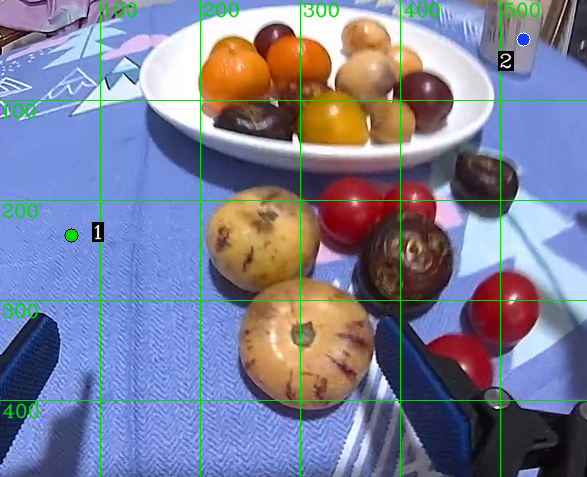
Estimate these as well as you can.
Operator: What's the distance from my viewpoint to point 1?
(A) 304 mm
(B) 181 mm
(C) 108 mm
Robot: (B)
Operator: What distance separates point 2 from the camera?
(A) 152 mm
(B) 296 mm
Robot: (B)
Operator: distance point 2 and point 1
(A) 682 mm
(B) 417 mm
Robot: (B)
